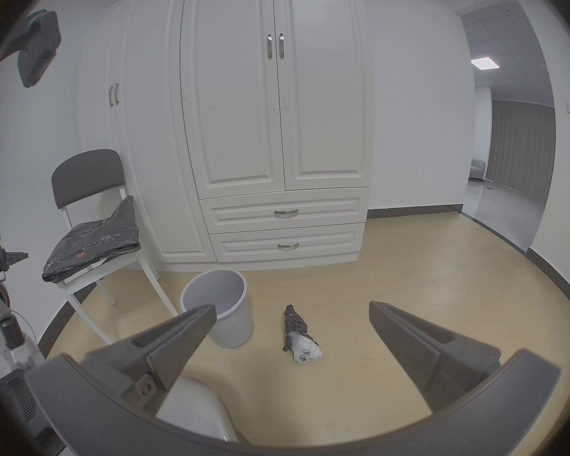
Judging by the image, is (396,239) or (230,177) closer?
(230,177)

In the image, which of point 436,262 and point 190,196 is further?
point 436,262

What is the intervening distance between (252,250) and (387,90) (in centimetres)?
147.6

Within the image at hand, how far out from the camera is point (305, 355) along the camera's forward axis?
455 mm

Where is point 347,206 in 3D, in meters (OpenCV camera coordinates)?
(0.294, -0.100, 0.755)

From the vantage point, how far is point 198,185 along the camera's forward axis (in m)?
0.684

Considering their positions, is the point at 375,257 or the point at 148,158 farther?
the point at 375,257

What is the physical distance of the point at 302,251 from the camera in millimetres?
867

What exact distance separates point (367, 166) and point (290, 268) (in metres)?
0.660

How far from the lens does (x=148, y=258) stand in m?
0.804

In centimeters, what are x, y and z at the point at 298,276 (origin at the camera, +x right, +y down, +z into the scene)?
(7.3, 26.0, 86.5)

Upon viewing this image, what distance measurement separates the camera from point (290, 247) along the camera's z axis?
0.852 meters

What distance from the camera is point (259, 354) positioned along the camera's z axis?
51.6 cm

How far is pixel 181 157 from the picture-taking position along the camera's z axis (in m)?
0.620

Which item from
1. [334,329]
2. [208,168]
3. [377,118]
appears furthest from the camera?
[377,118]

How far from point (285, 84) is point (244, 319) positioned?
860 millimetres

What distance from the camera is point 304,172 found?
0.680 meters

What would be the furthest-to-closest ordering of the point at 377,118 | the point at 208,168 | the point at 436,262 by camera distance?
1. the point at 377,118
2. the point at 436,262
3. the point at 208,168

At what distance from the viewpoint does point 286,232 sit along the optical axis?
31.88 inches

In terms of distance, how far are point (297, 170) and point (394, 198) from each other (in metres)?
1.138

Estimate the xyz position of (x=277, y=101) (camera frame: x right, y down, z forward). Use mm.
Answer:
(-32, -485, 541)

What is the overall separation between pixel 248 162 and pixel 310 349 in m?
0.719

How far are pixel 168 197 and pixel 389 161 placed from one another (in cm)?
153.4
